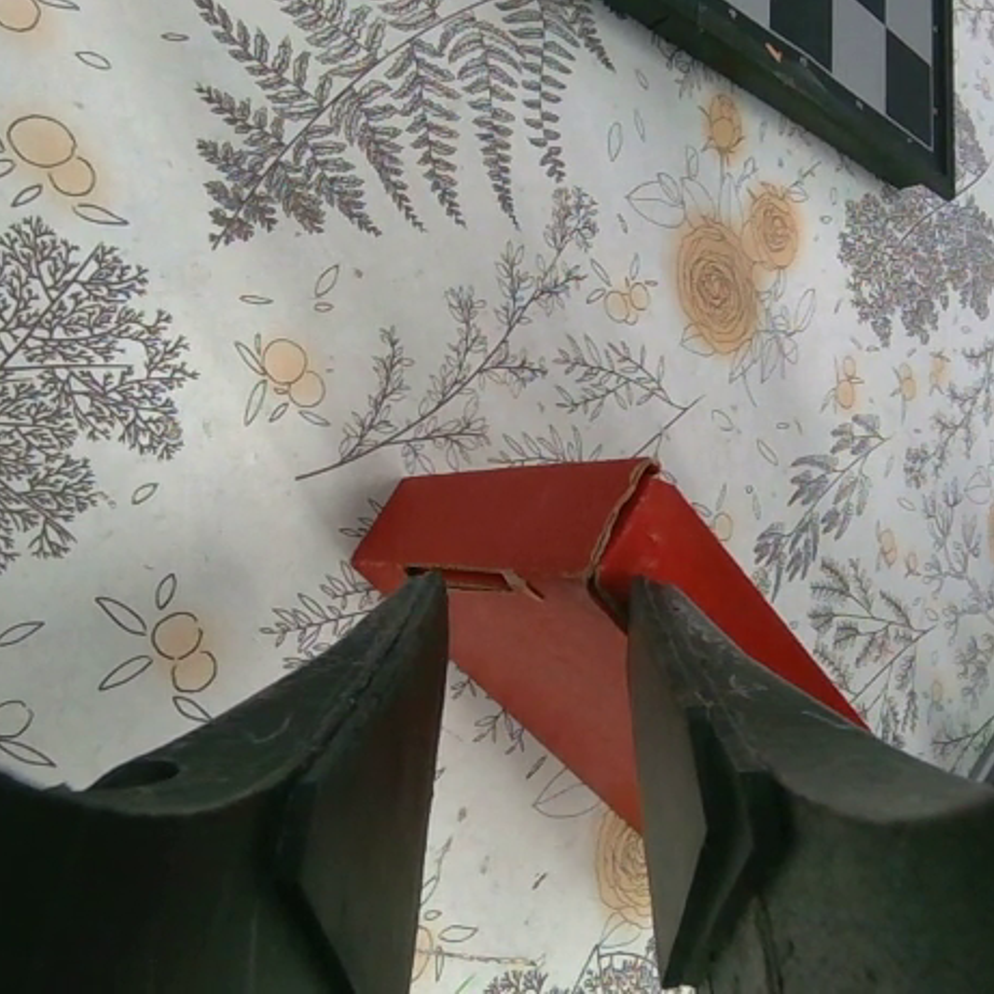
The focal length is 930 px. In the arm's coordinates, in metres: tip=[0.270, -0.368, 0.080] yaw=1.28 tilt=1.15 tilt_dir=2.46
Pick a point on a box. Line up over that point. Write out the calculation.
Box: at (542, 535)
Where the gripper would land: (327, 602)
Error right in the picture ≈ 0.007 m
Error up in the picture ≈ 0.011 m
Picture right, in the arm's axes = (cos(yaw), sin(yaw)) = (cos(1.28), sin(1.28)) = (0.287, 0.958)
Picture up, in the arm's axes = (-sin(yaw), cos(yaw)) = (-0.958, 0.287)
Move = error right × picture right + error up × picture up = 0.007 × (0.287, 0.958) + 0.011 × (-0.958, 0.287) = (-0.009, 0.010) m
New position = tip + move = (0.270, -0.368) + (-0.009, 0.010) = (0.261, -0.358) m
Distance to move = √((-0.009)² + 0.010²) = 0.013 m
Already lined up (within 0.02 m)? 0.013 < 0.02, so yes
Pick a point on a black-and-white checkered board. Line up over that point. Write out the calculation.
Black-and-white checkered board: at (846, 7)
Where the gripper would land: (327, 602)
Error right in the picture ≈ 0.176 m
Error up in the picture ≈ 0.209 m
Picture right, in the arm's axes = (cos(yaw), sin(yaw)) = (cos(1.28), sin(1.28)) = (0.287, 0.958)
Picture up, in the arm's axes = (-sin(yaw), cos(yaw)) = (-0.958, 0.287)
Move = error right × picture right + error up × picture up = 0.176 × (0.287, 0.958) + 0.209 × (-0.958, 0.287) = (-0.150, 0.229) m
New position = tip + move = (0.270, -0.368) + (-0.150, 0.229) = (0.120, -0.139) m
Distance to move = √((-0.150)² + 0.229²) = 0.274 m
Already lined up (within 0.02 m)? 0.274 ≥ 0.02, so no
